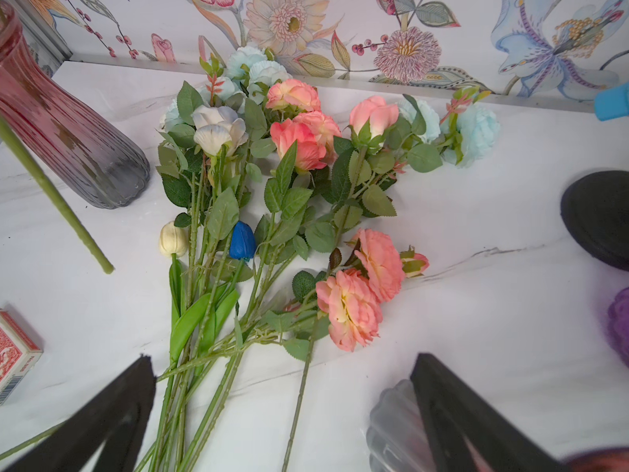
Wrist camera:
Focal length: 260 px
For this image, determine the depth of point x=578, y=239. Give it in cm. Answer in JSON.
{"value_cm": 33.5}
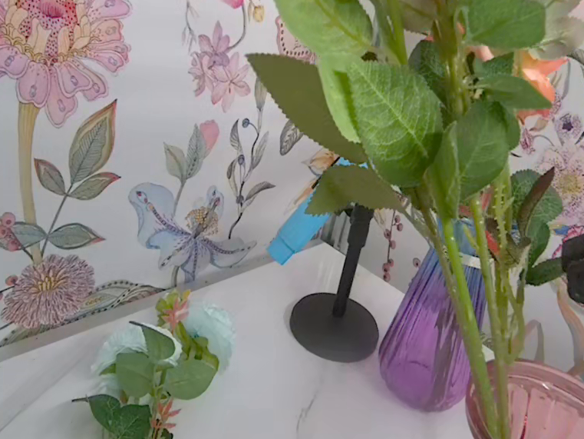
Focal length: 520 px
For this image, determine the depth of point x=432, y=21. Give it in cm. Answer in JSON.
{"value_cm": 19.1}
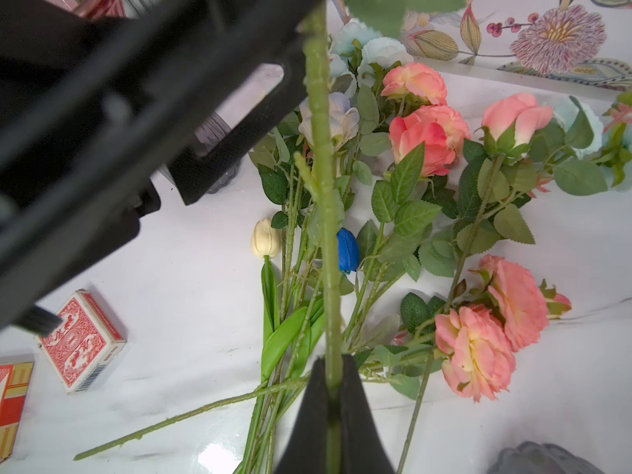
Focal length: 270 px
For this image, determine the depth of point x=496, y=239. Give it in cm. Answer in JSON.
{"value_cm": 23.5}
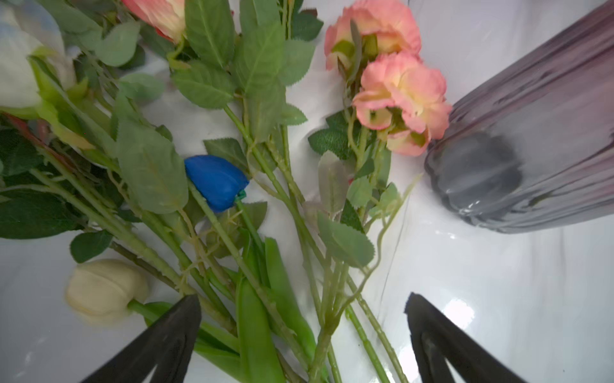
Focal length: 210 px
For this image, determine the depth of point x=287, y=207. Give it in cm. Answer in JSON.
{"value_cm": 16.6}
